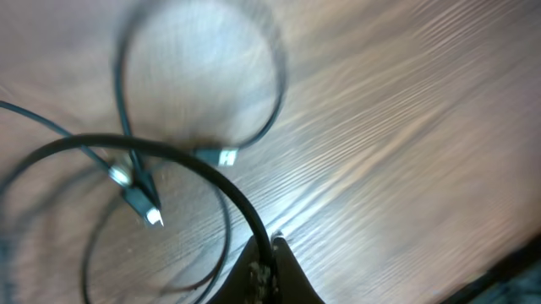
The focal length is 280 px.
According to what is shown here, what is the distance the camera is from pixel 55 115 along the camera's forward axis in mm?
185

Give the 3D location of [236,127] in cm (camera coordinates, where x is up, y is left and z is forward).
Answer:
(2.0, 2.8, 21.7)

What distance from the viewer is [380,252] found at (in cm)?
27.5

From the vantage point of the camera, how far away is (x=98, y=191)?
0.20 m

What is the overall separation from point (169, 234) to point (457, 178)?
11.25 inches

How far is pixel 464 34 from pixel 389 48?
0.274ft

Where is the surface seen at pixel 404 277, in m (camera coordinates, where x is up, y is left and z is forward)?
(-0.132, -0.141, 0.288)

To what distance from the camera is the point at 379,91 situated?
24.4 cm

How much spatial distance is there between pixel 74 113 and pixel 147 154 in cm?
5.4

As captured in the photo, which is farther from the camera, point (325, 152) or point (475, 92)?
point (475, 92)

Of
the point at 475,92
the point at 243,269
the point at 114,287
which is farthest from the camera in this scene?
the point at 475,92

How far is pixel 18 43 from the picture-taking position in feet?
0.57

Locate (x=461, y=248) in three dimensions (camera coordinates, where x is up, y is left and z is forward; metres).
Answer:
(-0.107, -0.212, 0.302)

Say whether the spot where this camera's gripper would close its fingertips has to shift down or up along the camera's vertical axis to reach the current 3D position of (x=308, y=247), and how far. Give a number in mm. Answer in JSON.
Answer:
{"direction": "down", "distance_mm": 53}

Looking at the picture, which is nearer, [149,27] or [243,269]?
[243,269]

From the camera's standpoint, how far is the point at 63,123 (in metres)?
0.19

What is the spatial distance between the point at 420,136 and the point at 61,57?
11.76 inches

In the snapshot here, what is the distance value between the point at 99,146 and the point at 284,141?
0.454ft

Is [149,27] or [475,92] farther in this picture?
[475,92]

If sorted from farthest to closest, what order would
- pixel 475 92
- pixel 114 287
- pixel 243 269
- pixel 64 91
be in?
pixel 475 92
pixel 114 287
pixel 64 91
pixel 243 269

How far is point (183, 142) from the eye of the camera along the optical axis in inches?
8.23

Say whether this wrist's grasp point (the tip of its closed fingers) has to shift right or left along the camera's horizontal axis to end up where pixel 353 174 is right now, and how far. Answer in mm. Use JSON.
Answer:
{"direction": "right", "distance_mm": 76}

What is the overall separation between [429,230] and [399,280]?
6.2 cm

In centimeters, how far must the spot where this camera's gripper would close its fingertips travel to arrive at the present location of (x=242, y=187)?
13.4

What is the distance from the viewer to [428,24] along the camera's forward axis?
245mm

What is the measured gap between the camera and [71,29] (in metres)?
0.18

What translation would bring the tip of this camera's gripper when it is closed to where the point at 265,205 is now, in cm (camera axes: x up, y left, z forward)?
(-1.1, 0.4, 14.0)
